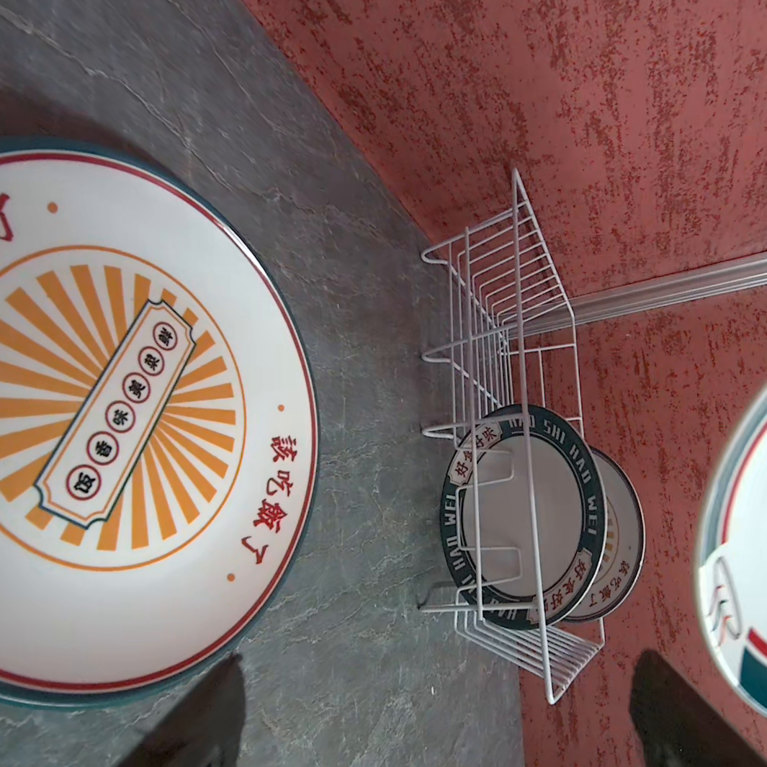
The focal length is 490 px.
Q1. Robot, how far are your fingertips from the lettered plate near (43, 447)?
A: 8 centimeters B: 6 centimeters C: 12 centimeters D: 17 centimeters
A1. D

